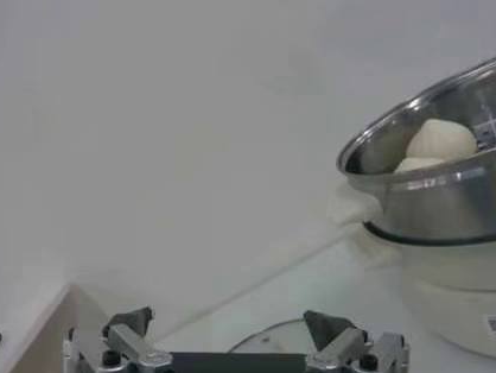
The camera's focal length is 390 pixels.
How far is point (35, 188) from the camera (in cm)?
72.1
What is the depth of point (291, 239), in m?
0.75
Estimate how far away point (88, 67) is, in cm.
66.6
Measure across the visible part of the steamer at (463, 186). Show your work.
Actual size ≈ 32.6 cm
Opposite edges: (463, 71), (463, 348)
Size in pixels = 348 - 71 = 277 px
